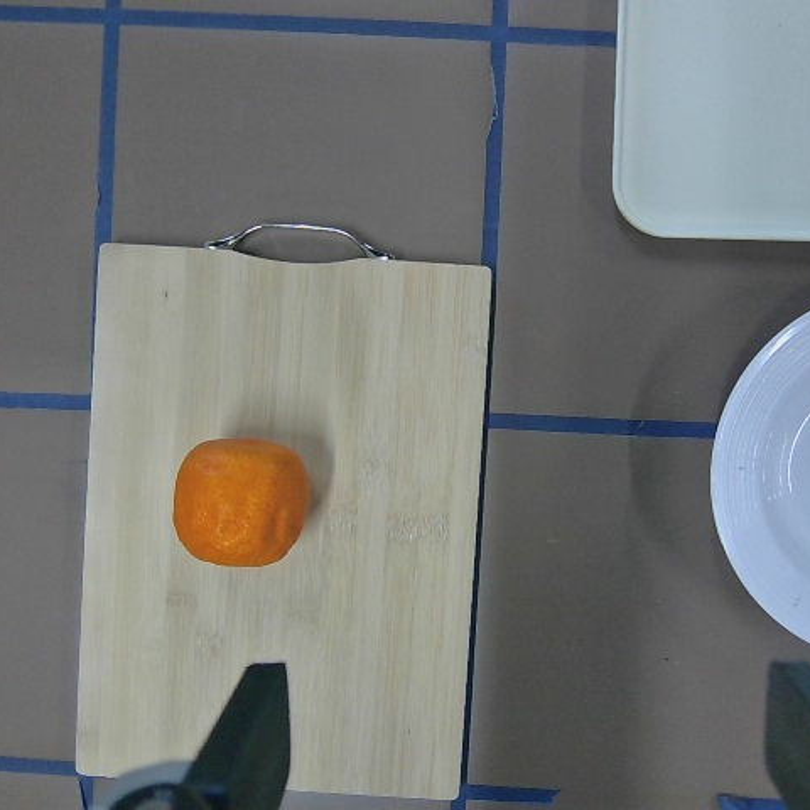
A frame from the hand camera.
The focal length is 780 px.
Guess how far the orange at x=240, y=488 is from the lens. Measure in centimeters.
About 41.9 centimeters
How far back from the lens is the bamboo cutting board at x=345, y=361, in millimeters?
About 486 millimeters
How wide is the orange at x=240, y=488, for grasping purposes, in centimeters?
About 7.3 centimeters
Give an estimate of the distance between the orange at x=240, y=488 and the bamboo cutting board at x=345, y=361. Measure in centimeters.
About 10.8 centimeters
